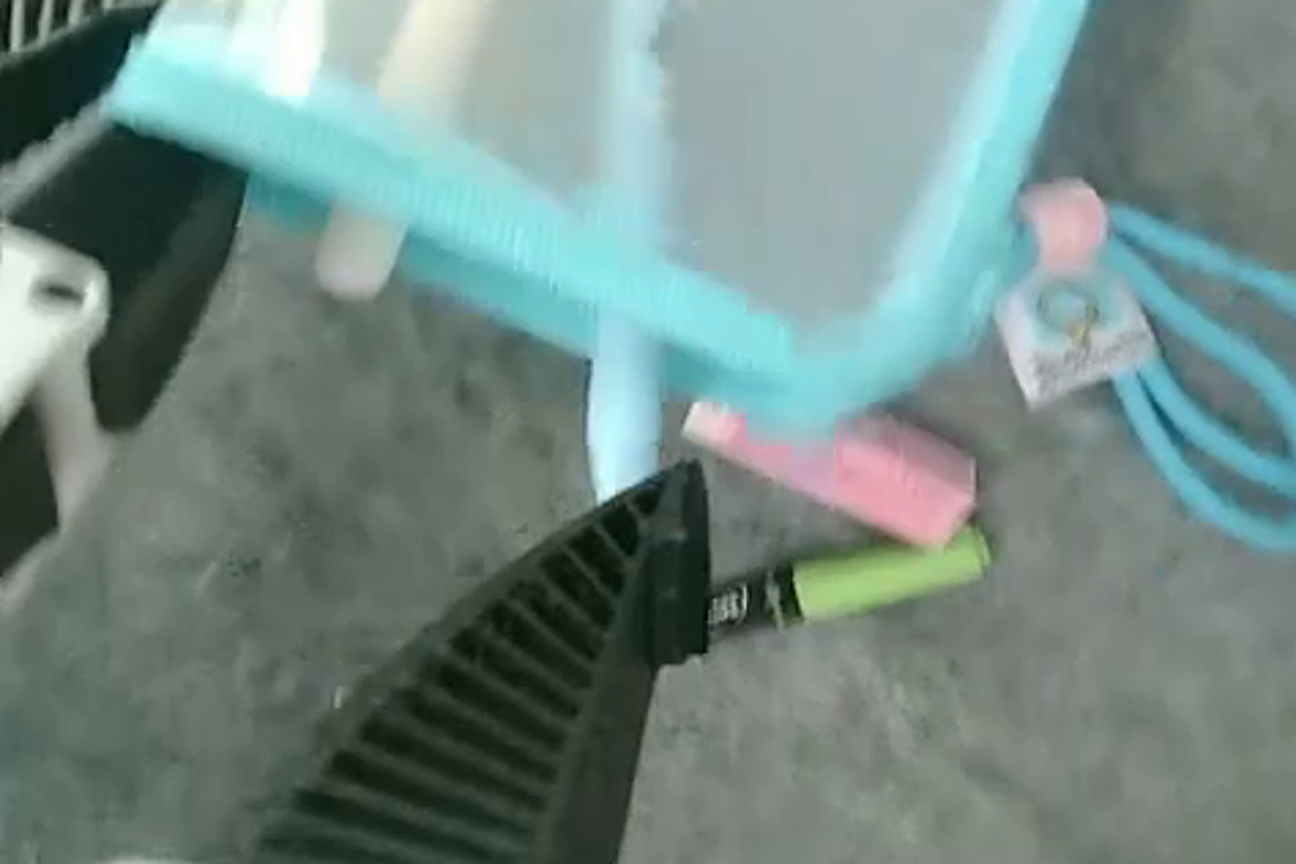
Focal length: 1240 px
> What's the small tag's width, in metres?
About 0.028 meters.
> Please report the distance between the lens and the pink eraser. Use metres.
The depth is 0.252 meters.
